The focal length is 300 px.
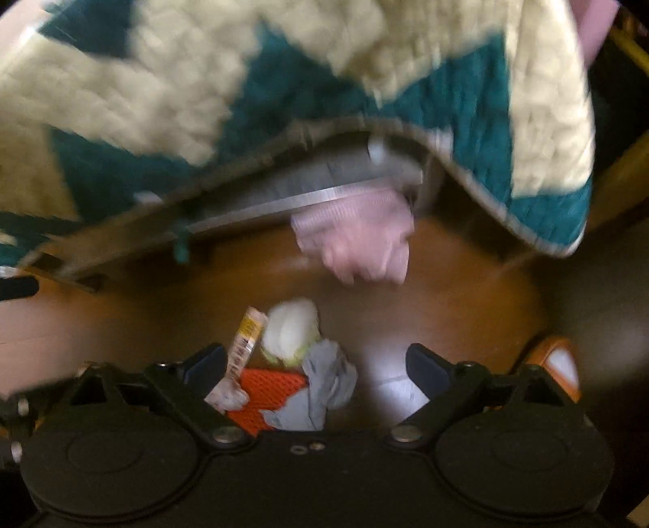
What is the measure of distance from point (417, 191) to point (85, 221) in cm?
35.4

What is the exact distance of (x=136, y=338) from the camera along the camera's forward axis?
1.413 ft

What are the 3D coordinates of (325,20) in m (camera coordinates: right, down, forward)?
(0.003, -0.130, 0.112)

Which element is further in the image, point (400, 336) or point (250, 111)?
point (400, 336)

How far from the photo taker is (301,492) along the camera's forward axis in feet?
0.137

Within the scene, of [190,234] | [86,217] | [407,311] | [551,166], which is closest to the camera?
[551,166]

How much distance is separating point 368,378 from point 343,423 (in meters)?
0.068

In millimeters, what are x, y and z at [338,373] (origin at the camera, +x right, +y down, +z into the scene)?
(24, 120, 364)

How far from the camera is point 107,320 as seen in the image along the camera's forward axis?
0.448 m

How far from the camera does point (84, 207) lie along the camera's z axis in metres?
0.194

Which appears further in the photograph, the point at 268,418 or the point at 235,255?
the point at 235,255

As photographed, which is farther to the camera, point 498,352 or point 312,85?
point 498,352

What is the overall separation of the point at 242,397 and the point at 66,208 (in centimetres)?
30.3

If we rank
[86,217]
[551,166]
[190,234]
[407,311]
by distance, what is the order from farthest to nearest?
[407,311], [190,234], [86,217], [551,166]

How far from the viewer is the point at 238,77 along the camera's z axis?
5.42 inches

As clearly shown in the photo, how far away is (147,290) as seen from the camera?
0.446 meters

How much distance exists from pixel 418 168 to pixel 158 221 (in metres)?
0.307

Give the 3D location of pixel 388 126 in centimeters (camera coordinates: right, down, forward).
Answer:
(6.0, -12.9, 23.4)

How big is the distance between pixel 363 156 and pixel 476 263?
8.58 inches

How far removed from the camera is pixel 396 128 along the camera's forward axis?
0.758ft

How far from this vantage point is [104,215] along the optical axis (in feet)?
0.716

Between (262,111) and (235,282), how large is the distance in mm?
291

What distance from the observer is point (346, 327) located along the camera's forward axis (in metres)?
0.391
